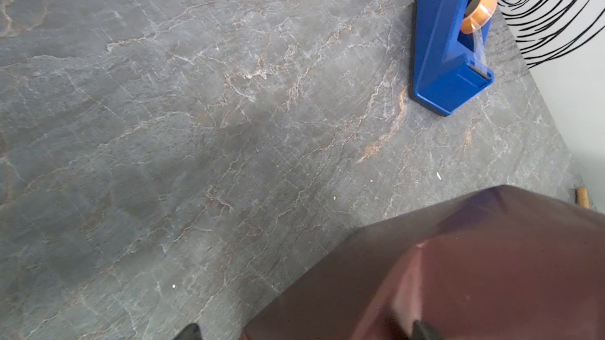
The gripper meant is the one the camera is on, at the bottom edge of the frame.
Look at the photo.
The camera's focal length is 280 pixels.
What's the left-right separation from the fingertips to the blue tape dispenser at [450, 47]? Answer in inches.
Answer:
right: 6.0
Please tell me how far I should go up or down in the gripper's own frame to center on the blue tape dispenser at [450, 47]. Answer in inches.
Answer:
up: 2.6
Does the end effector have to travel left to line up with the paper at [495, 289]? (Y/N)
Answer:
N.
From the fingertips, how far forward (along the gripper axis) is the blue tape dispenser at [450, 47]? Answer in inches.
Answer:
10.2
